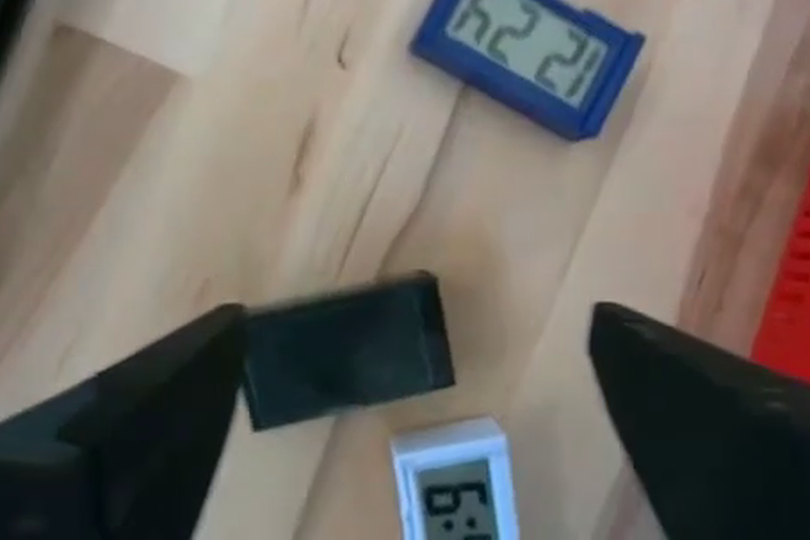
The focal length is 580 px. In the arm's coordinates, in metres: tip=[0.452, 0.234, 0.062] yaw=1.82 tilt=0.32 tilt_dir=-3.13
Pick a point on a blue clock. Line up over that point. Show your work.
Blue clock: pixel (531, 49)
Going straight down, the gripper lands at: (389, 285)
Error right in the image: about 0.042 m
Error up in the image: about 0.068 m
Image right, in the arm's axes = (cos(yaw), sin(yaw)) = (cos(1.82), sin(1.82)) = (-0.247, 0.969)
Image up, in the arm's axes = (-sin(yaw), cos(yaw)) = (-0.969, -0.247)
Move = error right * image right + error up * image up = 0.042 * (-0.247, 0.969) + 0.068 * (-0.969, -0.247) = (-0.076, 0.024) m
Target = tip + move = (0.452, 0.234) + (-0.076, 0.024) = (0.376, 0.258) m
Distance to move = sqrt((-0.076)^2 + 0.024^2) = 0.080 m
Already lined up (within 0.02 m)? 0.080 >= 0.02, so no
